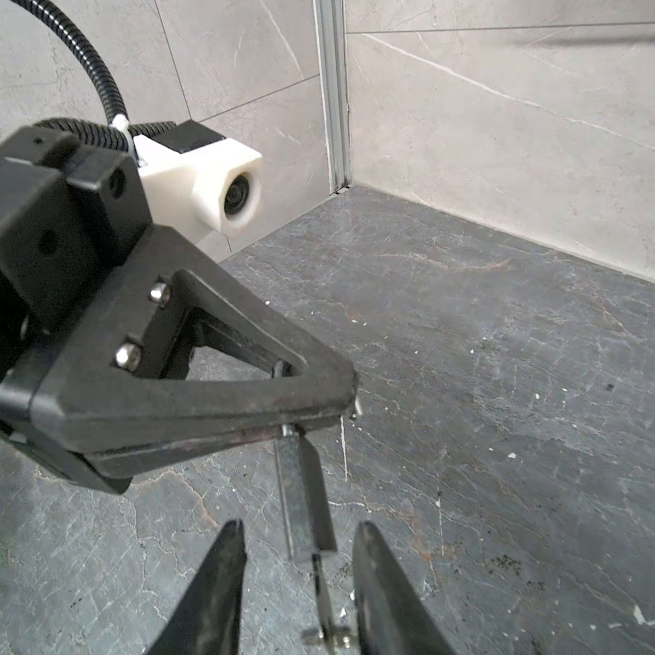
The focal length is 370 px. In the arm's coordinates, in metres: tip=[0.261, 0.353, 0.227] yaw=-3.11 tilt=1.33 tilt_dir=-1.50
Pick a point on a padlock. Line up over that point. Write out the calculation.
Padlock: pixel (307, 498)
Where the gripper would land: (295, 537)
Error right in the image ≈ 0.004 m
Error up in the image ≈ 0.007 m
Image right, in the arm's axes = (cos(yaw), sin(yaw)) = (cos(-3.11), sin(-3.11)) = (-1.000, -0.032)
Image up, in the arm's axes = (-sin(yaw), cos(yaw)) = (0.032, -1.000)
Move = error right * image right + error up * image up = 0.004 * (-1.000, -0.032) + 0.007 * (0.032, -1.000) = (-0.004, -0.007) m
Target = tip + move = (0.261, 0.353) + (-0.004, -0.007) = (0.257, 0.346) m
Distance to move = sqrt((-0.004)^2 + (-0.007)^2) = 0.008 m
Lined up already (within 0.02 m)? 0.008 < 0.02, so yes
